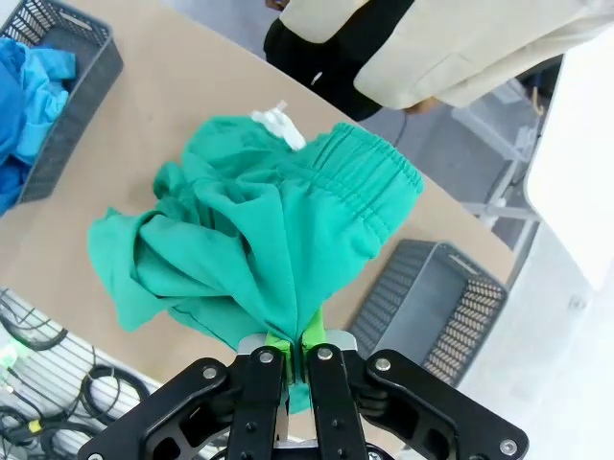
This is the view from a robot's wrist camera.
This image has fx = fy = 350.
Is pixel column 532, row 272 or is pixel column 439, row 235 the farther one from the camera?
pixel column 532, row 272
Is it pixel column 167, row 338 or the grey basket at column 432, row 307 that's farther from the camera?
the grey basket at column 432, row 307
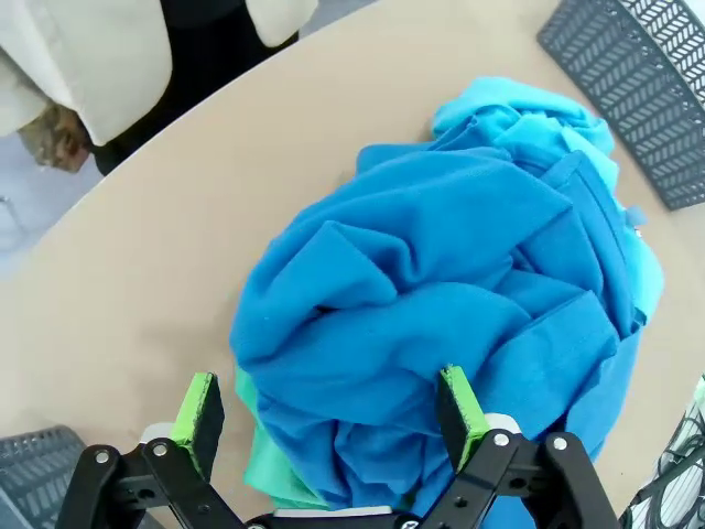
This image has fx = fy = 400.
Is the royal blue tops at column 441, row 287 or is pixel column 446, row 28 the farther one from the camera?
pixel column 446, row 28
Is it pixel column 331, row 28 or pixel column 109, row 422 that's farther from the camera?
pixel column 331, row 28
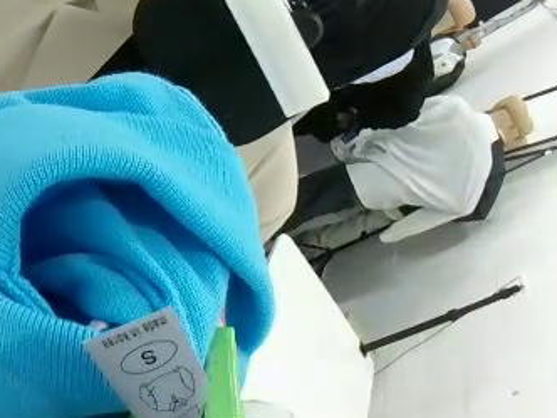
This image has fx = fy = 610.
Is pixel column 462, row 366 or is pixel column 549, row 67 the farther one from the camera?
pixel column 549, row 67
Is it pixel column 4, row 22 or pixel column 408, row 360 that's farther from the camera?
pixel column 408, row 360
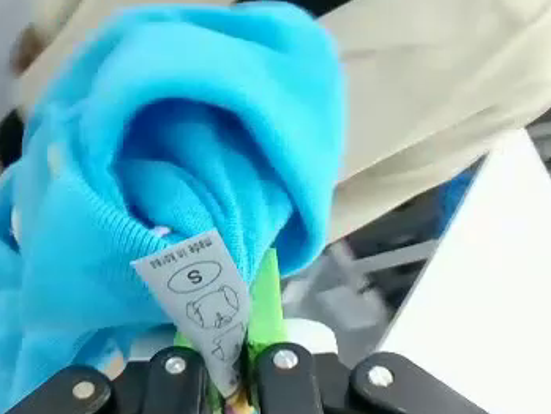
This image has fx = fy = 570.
Is the white size label at column 193, row 288 or is pixel column 545, row 364 the farther one from the camera?
pixel column 545, row 364
Is it pixel column 411, row 392 or pixel column 359, row 84 that's farther from the camera?
pixel column 359, row 84
